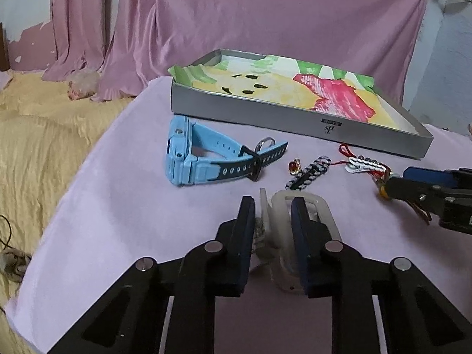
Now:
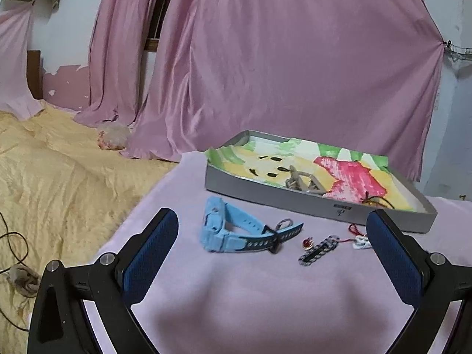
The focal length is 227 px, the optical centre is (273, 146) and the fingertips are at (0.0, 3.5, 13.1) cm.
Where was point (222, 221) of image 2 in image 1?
[188, 144]
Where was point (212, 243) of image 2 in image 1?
[178, 174]
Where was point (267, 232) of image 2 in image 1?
[245, 154]
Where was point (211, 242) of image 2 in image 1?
[177, 173]
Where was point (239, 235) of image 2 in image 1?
[210, 161]
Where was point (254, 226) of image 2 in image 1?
[229, 148]
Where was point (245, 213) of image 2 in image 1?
[217, 133]
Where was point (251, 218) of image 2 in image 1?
[225, 138]
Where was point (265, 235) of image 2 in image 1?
[243, 158]
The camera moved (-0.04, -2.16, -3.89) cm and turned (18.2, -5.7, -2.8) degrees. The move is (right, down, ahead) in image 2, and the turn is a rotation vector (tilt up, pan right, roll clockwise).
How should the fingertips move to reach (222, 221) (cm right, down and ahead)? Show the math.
Match in image 1: (188, 144)
Lens distortion: small
Without the rotation = (188, 144) rotated by (-18.2, 5.7, 2.8) degrees = (208, 214)
Shift in x = 208 - 222 = -14 px
Pixels from centre = 208 - 273 = -65 px
Depth = (focal length * move right - pixels from centre * move ahead) / shift = (227 * (-0.04) - (-65) * (-3.89)) / (-14) = (-9.08 - 252.85) / (-14) = -261.93 / (-14) = 18.7 cm
Right of the camera: about -4.4 cm
Down from the camera: about 6.5 cm
Offset = (right, down, depth) - fingertips = (-4.4, 6.5, 18.7) - (0.0, 3.5, 13.1) = (-4.4, 3.0, 5.6) cm
Between the fingers? no
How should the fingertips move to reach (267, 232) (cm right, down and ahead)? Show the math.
Match in image 1: (245, 154)
Lens distortion: small
Without the rotation = (245, 154) rotated by (-18.2, 5.7, 2.8) degrees = (265, 228)
Shift in y = 228 - 232 = -4 px, too small to triangulate
Depth by eye: about 20.7 cm
Right of the camera: about -0.5 cm
Down from the camera: about 8.2 cm
Offset = (right, down, depth) - fingertips = (-0.5, 8.2, 20.7) - (0.0, 3.5, 13.1) = (-0.5, 4.7, 7.6) cm
Between the fingers? no
